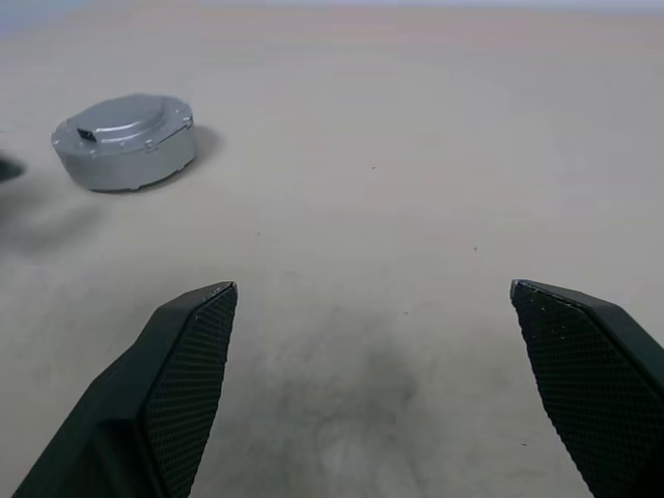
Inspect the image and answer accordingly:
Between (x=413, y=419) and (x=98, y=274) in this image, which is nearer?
(x=413, y=419)

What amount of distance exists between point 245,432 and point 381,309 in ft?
0.225

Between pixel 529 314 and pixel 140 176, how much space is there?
21.6cm

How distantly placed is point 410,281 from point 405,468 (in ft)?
0.245

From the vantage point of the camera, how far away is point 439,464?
12.3 cm

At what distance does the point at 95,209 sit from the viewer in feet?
0.750

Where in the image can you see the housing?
[125, 145]

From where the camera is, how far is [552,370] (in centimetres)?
8.5

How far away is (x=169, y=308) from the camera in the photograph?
78mm

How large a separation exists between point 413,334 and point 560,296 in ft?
0.258

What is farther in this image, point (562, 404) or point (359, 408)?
point (359, 408)

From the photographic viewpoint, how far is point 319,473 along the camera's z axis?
0.407ft

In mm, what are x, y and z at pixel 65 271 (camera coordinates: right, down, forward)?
(-124, 11, 193)

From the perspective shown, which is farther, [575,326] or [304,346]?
[304,346]

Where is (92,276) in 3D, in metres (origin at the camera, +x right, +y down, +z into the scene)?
(-0.109, 0.013, 0.189)

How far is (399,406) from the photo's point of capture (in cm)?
13.8

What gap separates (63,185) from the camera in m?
0.249

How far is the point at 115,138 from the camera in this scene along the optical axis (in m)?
0.226
